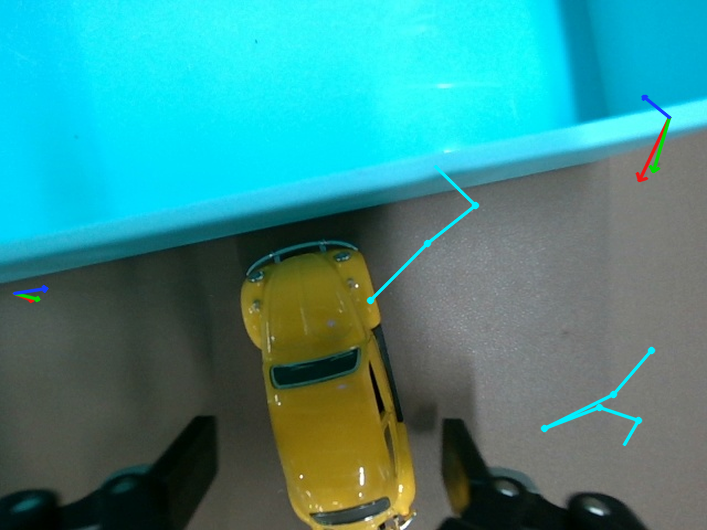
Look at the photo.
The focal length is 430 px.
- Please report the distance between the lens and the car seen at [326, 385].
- 13.3 cm.
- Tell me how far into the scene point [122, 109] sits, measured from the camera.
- 16.3 cm.
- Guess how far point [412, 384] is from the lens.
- 16.9 cm.
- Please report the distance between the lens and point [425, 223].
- 16.6 cm.
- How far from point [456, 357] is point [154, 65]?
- 16.2 cm.
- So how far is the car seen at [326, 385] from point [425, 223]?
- 7.3 cm.
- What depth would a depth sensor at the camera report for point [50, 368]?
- 17.2 cm.
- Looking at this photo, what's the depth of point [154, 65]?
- 16.3 cm.
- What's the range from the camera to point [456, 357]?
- 16.8 cm.
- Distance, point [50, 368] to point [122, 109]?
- 10.7 cm.
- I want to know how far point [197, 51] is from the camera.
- 16.2 cm.
